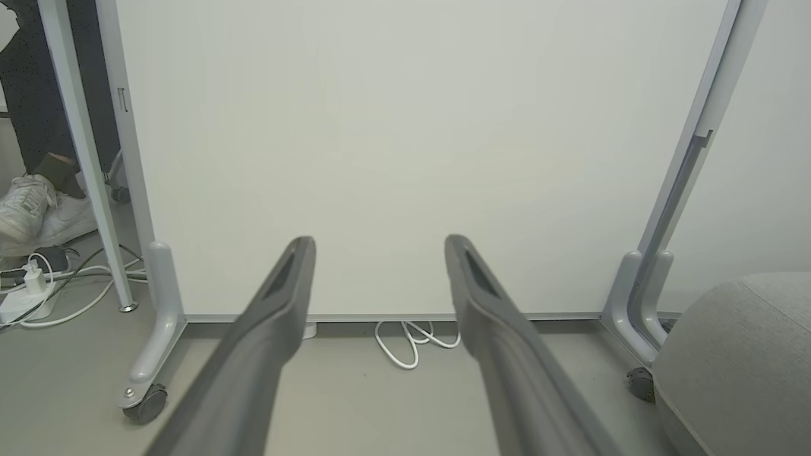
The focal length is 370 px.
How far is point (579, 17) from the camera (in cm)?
58.9
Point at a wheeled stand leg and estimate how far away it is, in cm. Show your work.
Location: (142, 397)
Edges: (139, 421), (172, 255)
Apparent size = sqrt((172 - 139)^2 + (421 - 255)^2) = 169 px
Physical size ≈ 28.5 cm
Distance = focal length * physical size / apparent size = 370 * 28.5 / 169 = 62.4 cm
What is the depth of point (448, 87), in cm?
61.5
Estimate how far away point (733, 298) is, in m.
0.52
